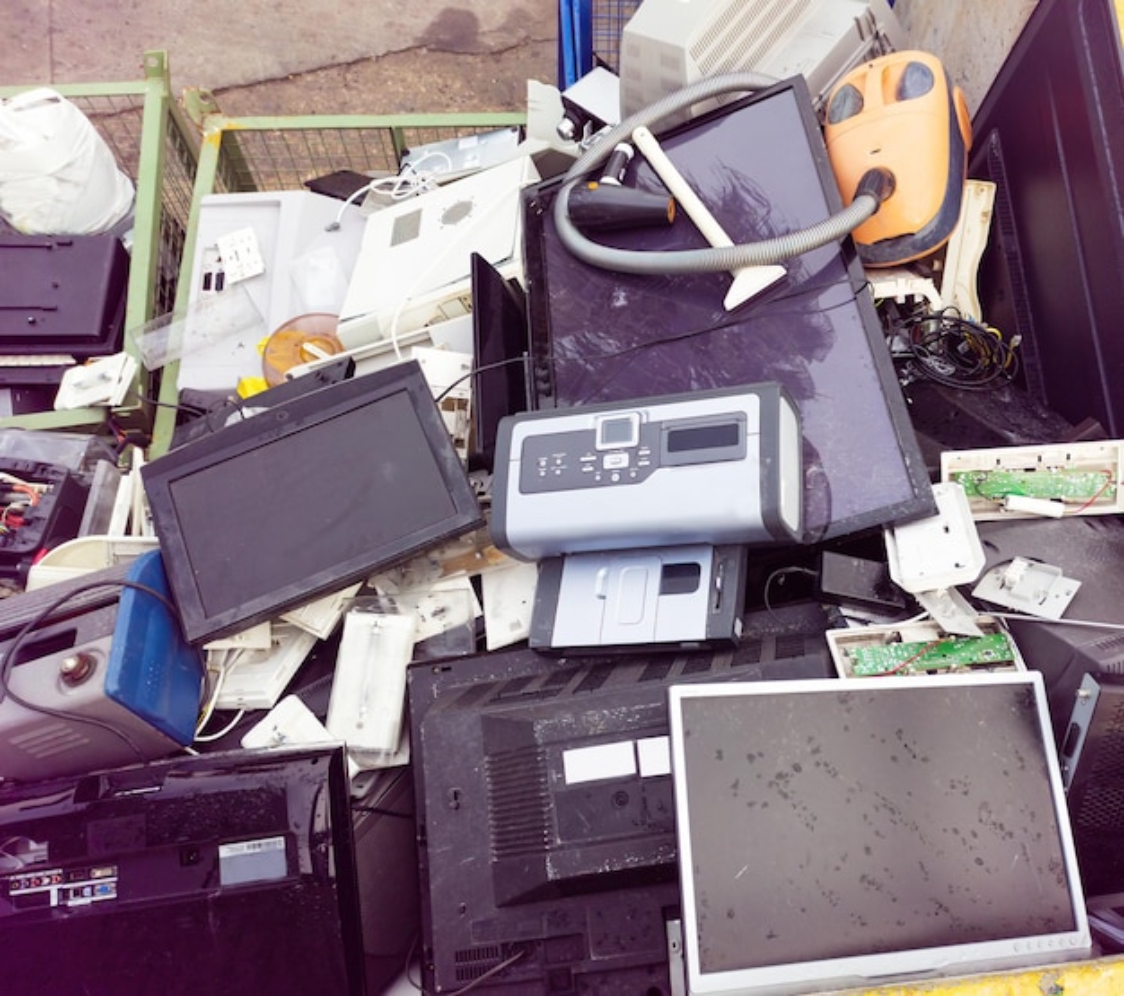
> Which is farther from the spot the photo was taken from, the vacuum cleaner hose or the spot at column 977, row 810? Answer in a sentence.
Between the vacuum cleaner hose and the spot at column 977, row 810, the object deeper in the scene is the vacuum cleaner hose.
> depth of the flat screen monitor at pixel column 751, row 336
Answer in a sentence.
The z-distance from the camera to the flat screen monitor at pixel column 751, row 336 is 2.14 m.
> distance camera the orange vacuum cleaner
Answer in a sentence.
The picture puts the orange vacuum cleaner at a depth of 2.23 m.
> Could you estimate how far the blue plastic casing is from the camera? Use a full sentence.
The distance from the camera to the blue plastic casing comes out to 2.09 m.
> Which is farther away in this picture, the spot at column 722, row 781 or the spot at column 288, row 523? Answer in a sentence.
Of the spot at column 722, row 781 and the spot at column 288, row 523, the one sitting further away is the spot at column 288, row 523.
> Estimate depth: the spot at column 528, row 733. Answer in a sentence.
In camera coordinates, the spot at column 528, row 733 has a depth of 1.89 m.
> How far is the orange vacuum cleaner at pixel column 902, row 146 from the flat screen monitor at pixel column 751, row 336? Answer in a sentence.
The distance separating the orange vacuum cleaner at pixel column 902, row 146 and the flat screen monitor at pixel column 751, row 336 is roughly 0.42 m.
